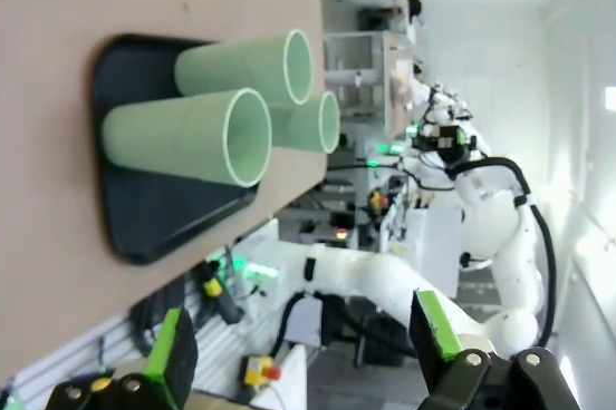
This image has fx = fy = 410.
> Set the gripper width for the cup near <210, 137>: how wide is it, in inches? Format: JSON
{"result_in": 2.8}
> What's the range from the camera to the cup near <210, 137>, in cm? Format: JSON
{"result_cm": 32.5}
